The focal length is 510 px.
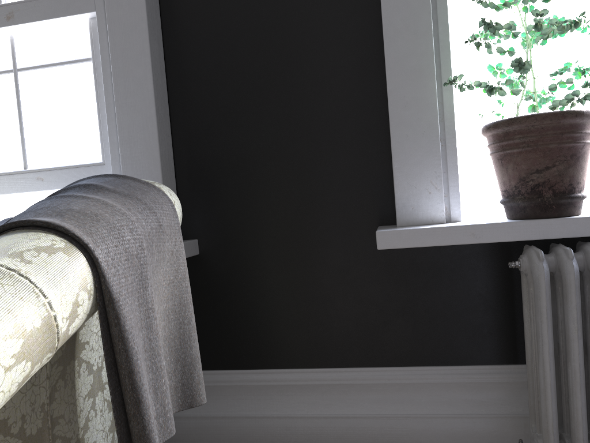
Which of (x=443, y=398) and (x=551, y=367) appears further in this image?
(x=443, y=398)

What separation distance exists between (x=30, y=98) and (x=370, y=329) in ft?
5.99

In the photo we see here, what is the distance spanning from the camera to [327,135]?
2.10 metres

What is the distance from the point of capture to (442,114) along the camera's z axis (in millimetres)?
1927

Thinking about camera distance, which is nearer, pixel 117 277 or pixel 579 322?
pixel 117 277

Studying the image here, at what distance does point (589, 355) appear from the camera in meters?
1.71

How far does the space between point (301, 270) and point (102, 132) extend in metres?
1.05

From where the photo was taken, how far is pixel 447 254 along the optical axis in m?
2.04

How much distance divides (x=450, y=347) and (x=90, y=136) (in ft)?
5.88

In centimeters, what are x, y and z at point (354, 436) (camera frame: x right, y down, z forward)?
(25, 85, 212)

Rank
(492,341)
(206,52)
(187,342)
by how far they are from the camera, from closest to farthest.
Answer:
(187,342) → (492,341) → (206,52)

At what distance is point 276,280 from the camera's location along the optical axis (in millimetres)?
2184

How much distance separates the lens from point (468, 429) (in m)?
2.03

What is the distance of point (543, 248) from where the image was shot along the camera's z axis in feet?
6.48

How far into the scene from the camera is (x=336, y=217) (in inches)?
83.4

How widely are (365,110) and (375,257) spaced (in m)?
0.60

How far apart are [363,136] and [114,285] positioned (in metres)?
1.42

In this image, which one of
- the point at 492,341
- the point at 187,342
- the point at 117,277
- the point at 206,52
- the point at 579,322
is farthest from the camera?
the point at 206,52

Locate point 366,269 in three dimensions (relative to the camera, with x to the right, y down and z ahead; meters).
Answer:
(0.30, 0.15, 2.11)

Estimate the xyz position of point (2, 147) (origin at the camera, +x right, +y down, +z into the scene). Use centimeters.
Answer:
(-135, -39, 236)

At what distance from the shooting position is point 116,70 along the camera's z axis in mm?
2108

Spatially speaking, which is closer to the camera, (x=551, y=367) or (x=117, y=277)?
(x=117, y=277)

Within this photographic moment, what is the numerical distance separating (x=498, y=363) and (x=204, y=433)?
128 centimetres
